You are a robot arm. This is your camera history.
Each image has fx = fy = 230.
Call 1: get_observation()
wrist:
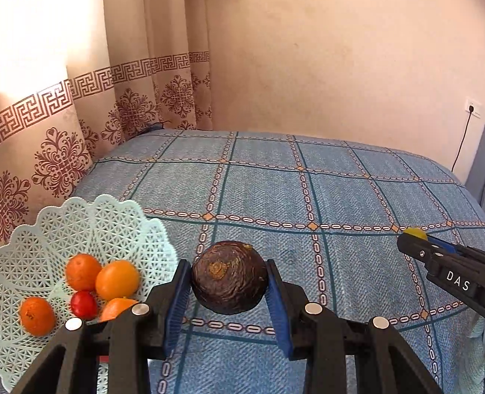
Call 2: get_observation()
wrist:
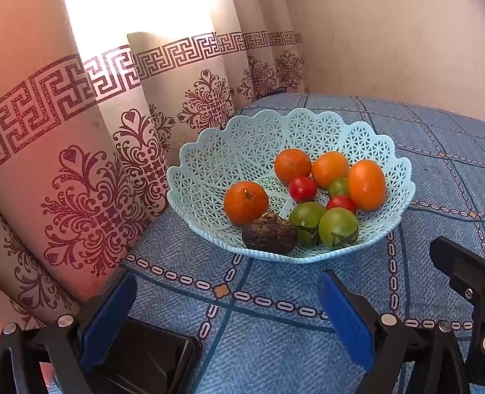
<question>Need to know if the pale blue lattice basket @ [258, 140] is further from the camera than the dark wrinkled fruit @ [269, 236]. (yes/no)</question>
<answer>Yes.</answer>
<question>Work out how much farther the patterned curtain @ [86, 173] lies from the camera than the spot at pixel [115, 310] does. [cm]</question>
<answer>7.7</answer>
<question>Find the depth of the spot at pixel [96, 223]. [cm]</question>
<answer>17.0</answer>
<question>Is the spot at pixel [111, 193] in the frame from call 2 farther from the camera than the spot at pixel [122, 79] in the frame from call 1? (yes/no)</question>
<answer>No.</answer>
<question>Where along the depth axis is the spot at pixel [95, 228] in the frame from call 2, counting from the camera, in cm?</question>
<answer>17.1</answer>
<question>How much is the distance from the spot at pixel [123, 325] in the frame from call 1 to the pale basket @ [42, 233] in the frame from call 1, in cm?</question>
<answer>21.7</answer>
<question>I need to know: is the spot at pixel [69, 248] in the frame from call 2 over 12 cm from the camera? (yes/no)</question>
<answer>Yes.</answer>
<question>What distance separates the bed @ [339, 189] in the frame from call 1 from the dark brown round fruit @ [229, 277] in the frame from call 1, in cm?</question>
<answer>27.3</answer>
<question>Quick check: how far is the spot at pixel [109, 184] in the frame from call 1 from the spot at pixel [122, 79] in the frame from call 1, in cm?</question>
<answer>32.5</answer>
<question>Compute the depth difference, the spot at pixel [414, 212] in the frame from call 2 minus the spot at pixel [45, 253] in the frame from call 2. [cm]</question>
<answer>3.9</answer>
